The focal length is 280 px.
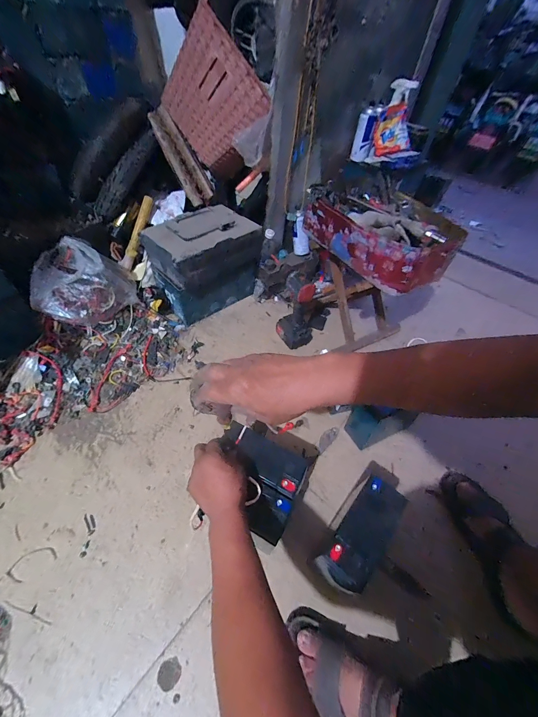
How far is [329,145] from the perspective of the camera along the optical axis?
95.7 centimetres

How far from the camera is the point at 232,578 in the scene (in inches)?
13.03

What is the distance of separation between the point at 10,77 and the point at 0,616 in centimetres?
122.0

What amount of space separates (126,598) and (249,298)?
91.0 cm

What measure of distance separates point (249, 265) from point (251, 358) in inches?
29.82

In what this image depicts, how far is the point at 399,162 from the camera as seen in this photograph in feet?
3.425

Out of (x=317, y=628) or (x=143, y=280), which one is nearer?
(x=317, y=628)

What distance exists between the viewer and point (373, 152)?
1.034 meters

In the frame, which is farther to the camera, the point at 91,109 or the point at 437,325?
the point at 437,325

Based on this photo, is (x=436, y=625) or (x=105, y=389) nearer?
(x=436, y=625)

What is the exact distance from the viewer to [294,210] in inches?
39.68

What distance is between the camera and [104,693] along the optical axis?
0.461 m

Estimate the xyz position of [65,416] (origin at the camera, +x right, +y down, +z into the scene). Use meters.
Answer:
(-0.533, 0.153, 0.738)

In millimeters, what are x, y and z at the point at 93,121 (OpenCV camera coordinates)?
(-576, -781, 928)

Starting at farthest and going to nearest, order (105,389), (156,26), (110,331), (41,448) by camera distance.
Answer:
(156,26)
(110,331)
(105,389)
(41,448)

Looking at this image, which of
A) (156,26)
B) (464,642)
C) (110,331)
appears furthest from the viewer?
(156,26)

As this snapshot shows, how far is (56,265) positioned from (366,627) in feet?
3.663

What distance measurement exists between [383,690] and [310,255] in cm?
110.5

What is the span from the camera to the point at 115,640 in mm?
496

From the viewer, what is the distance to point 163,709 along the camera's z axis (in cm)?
45.1

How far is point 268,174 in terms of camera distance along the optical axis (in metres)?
0.887

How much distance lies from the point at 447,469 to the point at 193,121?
1.220 meters

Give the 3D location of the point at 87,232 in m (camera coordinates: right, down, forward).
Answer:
(-0.608, -0.422, 0.943)
